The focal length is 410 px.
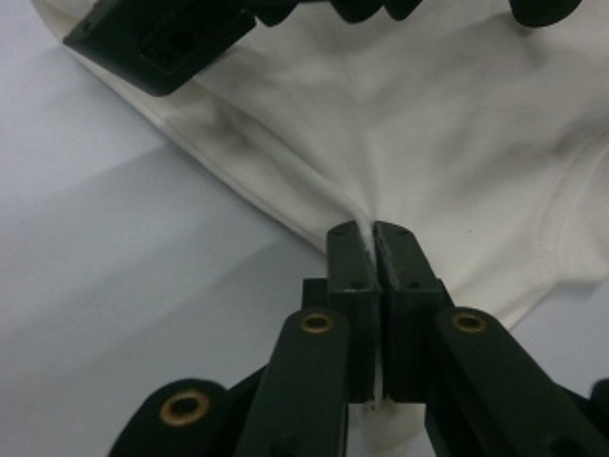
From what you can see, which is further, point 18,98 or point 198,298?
point 18,98

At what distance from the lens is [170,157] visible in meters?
0.12

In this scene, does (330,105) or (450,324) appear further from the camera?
(330,105)

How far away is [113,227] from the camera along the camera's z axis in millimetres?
122

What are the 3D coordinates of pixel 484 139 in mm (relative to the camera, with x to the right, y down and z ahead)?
(68, -34, 152)

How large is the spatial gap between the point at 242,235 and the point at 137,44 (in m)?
0.06

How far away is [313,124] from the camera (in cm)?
12.6

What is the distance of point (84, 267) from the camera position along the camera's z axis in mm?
115

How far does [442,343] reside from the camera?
0.215ft

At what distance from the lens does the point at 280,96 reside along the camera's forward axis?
12.7cm

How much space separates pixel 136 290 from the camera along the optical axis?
0.375 feet

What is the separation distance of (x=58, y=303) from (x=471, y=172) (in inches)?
5.20

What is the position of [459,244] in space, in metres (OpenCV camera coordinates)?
(0.046, 0.005, 0.120)

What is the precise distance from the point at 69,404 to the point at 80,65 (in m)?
0.11

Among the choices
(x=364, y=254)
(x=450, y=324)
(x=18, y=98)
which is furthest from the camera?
(x=18, y=98)

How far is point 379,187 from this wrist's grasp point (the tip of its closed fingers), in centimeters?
2.5

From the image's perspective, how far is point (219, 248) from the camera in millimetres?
116

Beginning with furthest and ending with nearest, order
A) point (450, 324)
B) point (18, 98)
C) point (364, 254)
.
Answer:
point (18, 98)
point (364, 254)
point (450, 324)

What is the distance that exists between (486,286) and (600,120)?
0.11 m

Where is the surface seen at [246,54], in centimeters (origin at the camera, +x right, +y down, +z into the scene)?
(-1.8, -5.4, 12.9)

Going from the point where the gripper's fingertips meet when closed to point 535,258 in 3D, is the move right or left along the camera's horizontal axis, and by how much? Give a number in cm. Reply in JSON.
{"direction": "right", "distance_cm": 5.0}

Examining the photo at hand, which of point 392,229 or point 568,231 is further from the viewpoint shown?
point 568,231

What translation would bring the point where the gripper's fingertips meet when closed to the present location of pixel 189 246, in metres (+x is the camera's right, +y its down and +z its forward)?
(-0.051, -0.001, 0.010)

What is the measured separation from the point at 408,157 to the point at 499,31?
0.276ft

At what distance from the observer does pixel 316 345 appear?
6.5 cm

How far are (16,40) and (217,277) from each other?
0.364 ft

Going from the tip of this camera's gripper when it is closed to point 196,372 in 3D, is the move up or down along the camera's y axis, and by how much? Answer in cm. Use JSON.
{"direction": "down", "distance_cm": 3.0}
